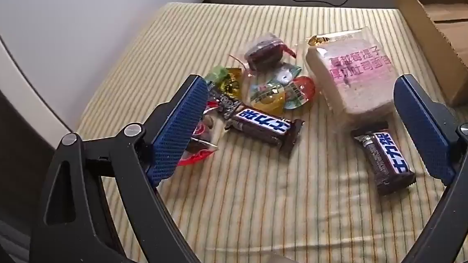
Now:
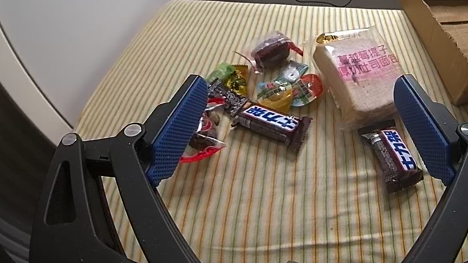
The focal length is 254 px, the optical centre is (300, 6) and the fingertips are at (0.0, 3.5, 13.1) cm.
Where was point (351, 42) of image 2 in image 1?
[343, 43]
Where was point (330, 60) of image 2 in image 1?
[322, 62]
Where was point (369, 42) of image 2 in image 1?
[362, 43]
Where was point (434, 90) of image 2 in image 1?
[430, 91]
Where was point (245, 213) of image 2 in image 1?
[238, 215]
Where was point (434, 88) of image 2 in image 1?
[429, 89]
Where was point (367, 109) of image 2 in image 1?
[358, 111]
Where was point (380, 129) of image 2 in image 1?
[372, 131]
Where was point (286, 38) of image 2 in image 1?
[278, 41]
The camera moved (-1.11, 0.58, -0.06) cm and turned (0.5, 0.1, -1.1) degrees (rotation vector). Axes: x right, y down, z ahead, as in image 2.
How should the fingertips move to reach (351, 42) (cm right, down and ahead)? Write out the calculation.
Same point in image 1: (343, 43)
Lens distortion: small
Corrected for the turn = (343, 43) rotated by (-0.5, -0.1, 1.1) degrees = (342, 46)
Shift in x = 342 - 351 = -9 px, too small to triangulate
Estimated depth ≈ 29.2 cm
Right of the camera ≈ 6.0 cm
Down from the camera ≈ 4.2 cm
Offset = (right, down, depth) - fingertips = (6.0, 4.2, 29.2) - (0.0, 3.5, 13.1) = (6.0, 0.7, 16.1) cm
Between the fingers? no
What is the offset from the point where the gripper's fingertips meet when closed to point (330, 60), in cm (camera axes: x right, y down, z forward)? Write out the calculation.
Same point in image 1: (322, 62)
Lens distortion: small
Corrected for the turn = (322, 62) rotated by (-0.5, -0.1, 1.1) degrees = (320, 65)
Shift in x = 320 - 330 = -10 px
Pixels from centre = 320 - 300 = 20 px
Depth = (focal length × move right - pixels from centre × move ahead) / shift = (254 × (-1.11) - 20 × (-0.06)) / (-10) = (-281.94 - (-1.2)) / (-10) = -280.74 / (-10) = 28.1 cm
Right of the camera = (x - centre x) × depth / focal length = (330 - 300) × 28.1 / 254 = 3.3 cm
Down from the camera = (y - centre y) × depth / focal length = (60 - 6) × 28.1 / 254 = 6.0 cm
Offset = (right, down, depth) - fingertips = (3.3, 6.0, 28.1) - (0.0, 3.5, 13.1) = (3.3, 2.5, 15.0) cm
Between the fingers? no
